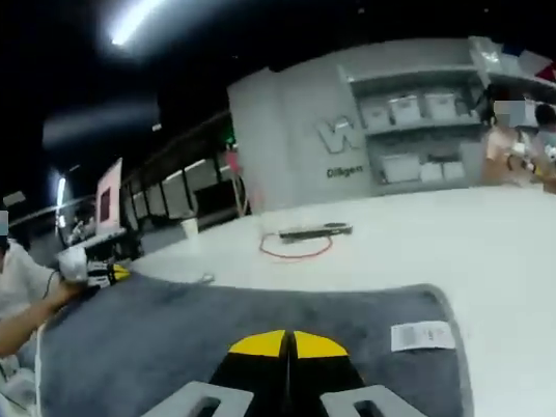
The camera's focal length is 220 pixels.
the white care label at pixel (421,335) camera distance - 0.4 feet.
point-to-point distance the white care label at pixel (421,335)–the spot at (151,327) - 0.9 feet.
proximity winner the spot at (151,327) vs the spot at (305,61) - The spot at (151,327).
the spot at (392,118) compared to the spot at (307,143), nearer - The spot at (392,118).
